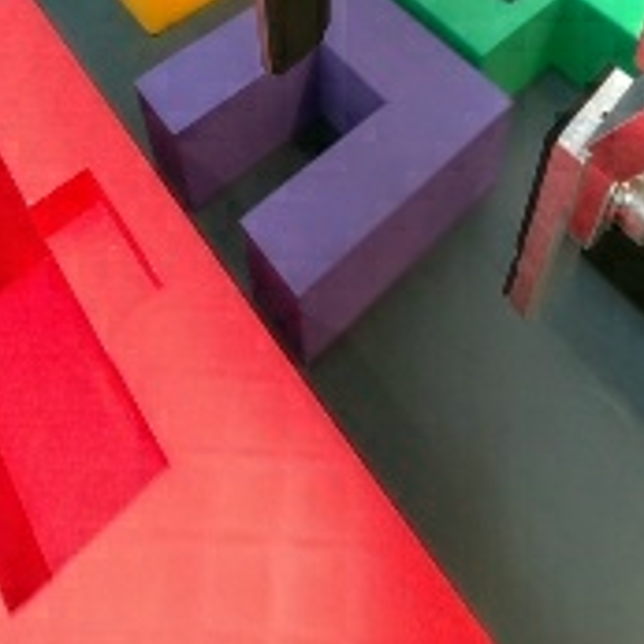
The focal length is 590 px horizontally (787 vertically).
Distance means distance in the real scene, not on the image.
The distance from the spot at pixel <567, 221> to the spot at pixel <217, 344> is 79 millimetres.
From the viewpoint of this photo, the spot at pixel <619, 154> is 99 millimetres away.
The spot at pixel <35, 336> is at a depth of 197 millimetres.
